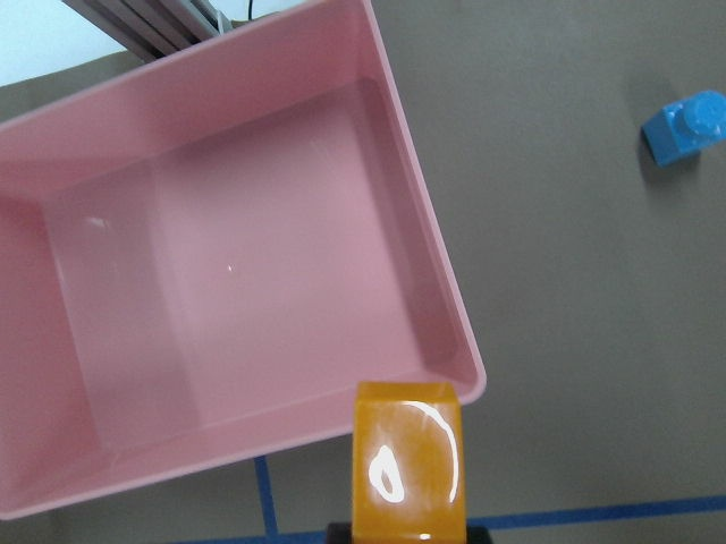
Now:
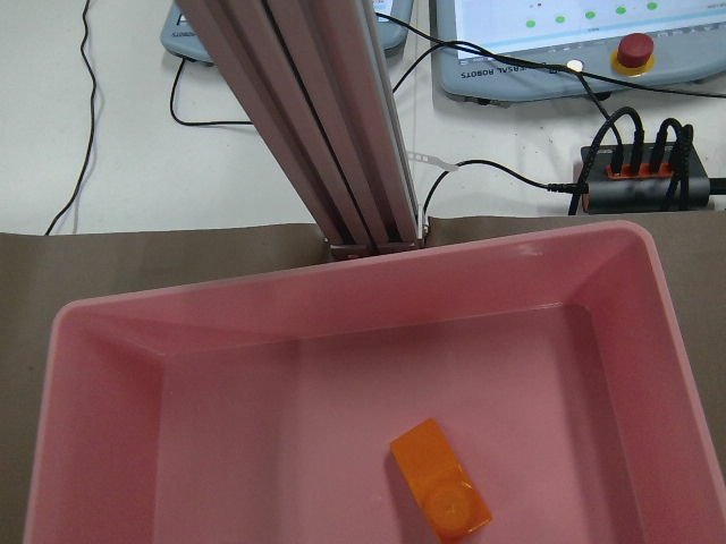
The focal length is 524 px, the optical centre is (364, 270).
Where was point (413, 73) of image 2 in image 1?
out of view
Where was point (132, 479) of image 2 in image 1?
[37, 295]
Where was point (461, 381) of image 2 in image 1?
[284, 163]
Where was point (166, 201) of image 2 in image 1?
[14, 61]
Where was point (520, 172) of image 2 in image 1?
out of view
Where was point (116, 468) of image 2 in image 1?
[18, 288]
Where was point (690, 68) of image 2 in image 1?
out of view
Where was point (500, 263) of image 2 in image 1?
[268, 47]
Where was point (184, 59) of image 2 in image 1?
out of view
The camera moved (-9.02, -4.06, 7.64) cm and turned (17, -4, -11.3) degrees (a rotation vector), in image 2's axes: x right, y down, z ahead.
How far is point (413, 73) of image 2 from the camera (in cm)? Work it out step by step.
Same point in image 1: out of view, so can't triangulate
Depth: about 57.4 cm
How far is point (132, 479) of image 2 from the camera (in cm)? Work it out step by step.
Same point in image 1: (37, 295)
Lens distortion: small
Without the rotation = (37, 295) rotated by (-17, 4, 11.3) degrees = (60, 389)
Shift in y = 389 - 479 = -90 px
Pixels from centre = 389 - 270 = 119 px
Depth = (focal length * move down - pixels from centre * move ahead) / shift = (524 * (-4.06) - 119 * 7.64) / (-90) = (-2127.44 - 909.16) / (-90) = -3036.6 / (-90) = 33.7 cm
